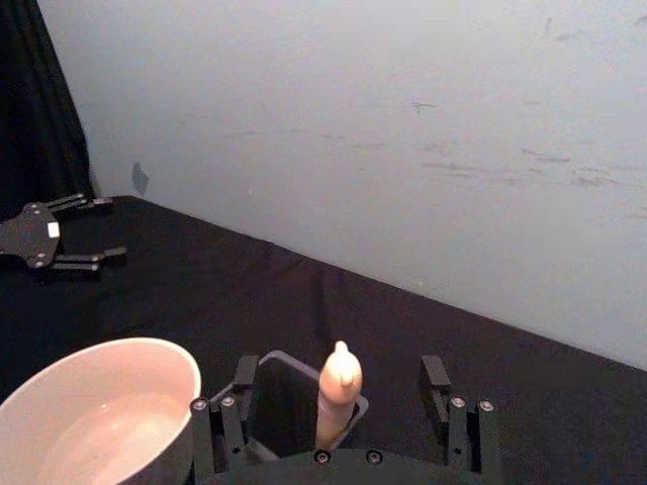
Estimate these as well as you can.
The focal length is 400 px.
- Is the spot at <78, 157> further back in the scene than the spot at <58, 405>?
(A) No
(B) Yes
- B
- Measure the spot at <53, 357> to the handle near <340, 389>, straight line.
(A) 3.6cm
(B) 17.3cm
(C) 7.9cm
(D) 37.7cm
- D
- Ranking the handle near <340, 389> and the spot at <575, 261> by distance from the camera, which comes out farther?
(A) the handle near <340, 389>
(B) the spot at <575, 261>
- B
